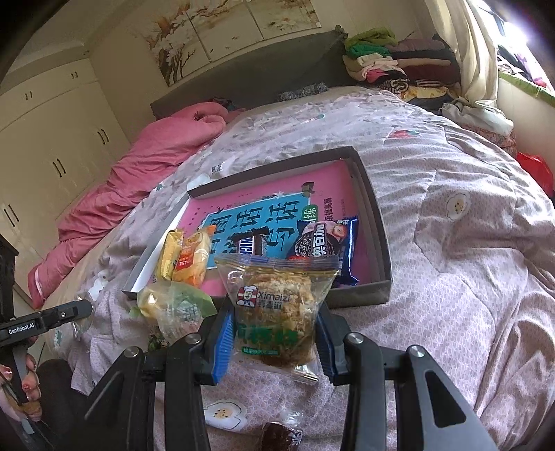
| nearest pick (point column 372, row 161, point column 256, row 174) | Point column 372, row 161. |
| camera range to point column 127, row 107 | 1868mm. |
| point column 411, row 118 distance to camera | 403mm. |
